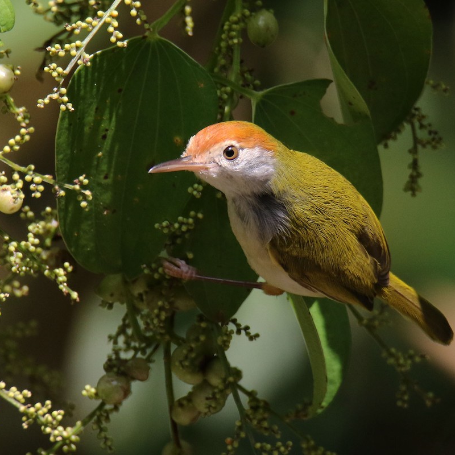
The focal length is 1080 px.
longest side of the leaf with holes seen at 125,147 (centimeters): 6.9
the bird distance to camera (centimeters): 34.0
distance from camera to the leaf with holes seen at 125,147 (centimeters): 31.0
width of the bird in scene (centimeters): 4.0
